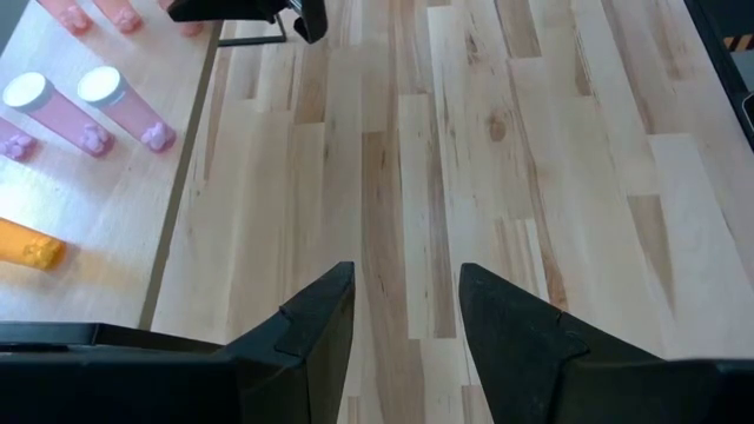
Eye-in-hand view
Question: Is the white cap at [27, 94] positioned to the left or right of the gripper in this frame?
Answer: Left.

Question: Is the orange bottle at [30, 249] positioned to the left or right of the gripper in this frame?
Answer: Left.

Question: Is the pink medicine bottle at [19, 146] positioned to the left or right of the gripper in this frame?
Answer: Left.

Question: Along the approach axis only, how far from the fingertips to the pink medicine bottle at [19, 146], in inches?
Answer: Approx. 7.0 inches.

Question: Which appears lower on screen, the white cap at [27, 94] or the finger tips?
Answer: The finger tips.

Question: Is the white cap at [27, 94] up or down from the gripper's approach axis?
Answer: Up.

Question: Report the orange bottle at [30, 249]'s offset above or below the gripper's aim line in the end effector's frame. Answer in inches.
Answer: Down by 2.1 inches.

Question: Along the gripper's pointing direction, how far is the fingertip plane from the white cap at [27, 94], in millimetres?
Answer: Approx. 142 millimetres.

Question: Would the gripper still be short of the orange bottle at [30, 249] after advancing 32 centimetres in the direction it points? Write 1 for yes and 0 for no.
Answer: 0

